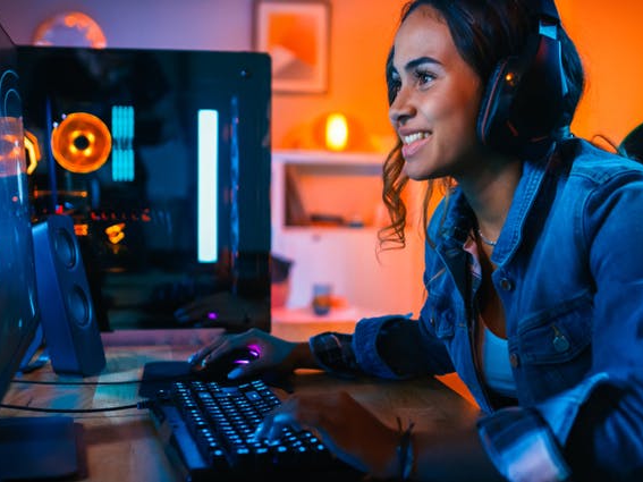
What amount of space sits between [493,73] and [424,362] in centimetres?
45

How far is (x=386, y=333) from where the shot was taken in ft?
3.70

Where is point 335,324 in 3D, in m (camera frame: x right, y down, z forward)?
(0.03, 0.18, 1.55)

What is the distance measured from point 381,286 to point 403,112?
2588 millimetres

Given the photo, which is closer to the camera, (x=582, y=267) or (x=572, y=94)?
(x=582, y=267)

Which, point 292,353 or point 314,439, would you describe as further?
point 292,353

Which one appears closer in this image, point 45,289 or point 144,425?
point 144,425

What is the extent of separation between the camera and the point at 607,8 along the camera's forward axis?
3.63 m

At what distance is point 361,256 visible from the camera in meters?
3.49

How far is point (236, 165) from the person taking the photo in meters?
1.32

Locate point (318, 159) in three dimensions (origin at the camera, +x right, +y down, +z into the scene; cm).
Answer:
(-2, -39, 345)

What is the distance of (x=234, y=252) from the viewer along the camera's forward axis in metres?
1.32

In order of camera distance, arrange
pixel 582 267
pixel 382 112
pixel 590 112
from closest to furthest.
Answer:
1. pixel 582 267
2. pixel 590 112
3. pixel 382 112

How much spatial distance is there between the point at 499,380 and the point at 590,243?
29cm

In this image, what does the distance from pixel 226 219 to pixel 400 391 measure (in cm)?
48

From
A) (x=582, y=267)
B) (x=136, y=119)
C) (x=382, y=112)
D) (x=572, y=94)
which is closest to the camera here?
(x=582, y=267)

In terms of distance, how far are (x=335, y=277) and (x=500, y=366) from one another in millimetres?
2507

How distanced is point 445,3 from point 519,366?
0.49 meters

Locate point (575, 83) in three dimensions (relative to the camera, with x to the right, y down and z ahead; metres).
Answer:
(0.36, -0.22, 1.01)

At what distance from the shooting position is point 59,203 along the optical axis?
127 centimetres

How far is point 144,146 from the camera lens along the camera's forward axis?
129 centimetres

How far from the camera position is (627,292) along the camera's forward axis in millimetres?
689

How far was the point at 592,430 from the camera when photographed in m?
0.64
